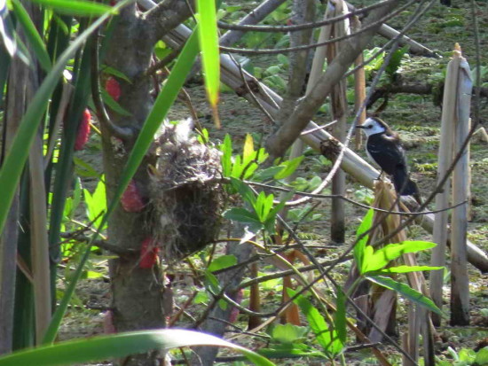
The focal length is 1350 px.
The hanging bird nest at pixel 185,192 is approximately 9cm in width.
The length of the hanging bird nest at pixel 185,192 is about 18cm.
